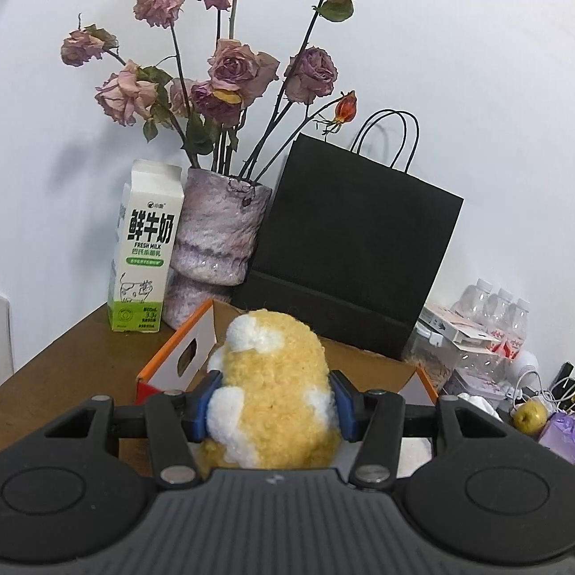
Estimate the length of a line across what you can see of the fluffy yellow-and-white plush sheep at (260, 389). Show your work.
Actual span ≈ 4.4 cm
Edges: (214, 392), (330, 386)
Span in the image = √((330 − 214)² + (392 − 386)²) = 116 px
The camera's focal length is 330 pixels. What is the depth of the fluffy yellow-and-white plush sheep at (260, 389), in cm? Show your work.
Distance = focal length × actual span ÷ span in the image = 330 × 4.4 ÷ 116 = 12.5 cm
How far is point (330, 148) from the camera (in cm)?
40.9
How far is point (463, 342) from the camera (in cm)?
43.4
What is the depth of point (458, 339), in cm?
43.4
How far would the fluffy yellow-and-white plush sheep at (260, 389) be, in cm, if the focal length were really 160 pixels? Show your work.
Distance = focal length × actual span ÷ span in the image = 160 × 4.4 ÷ 116 = 6.1 cm
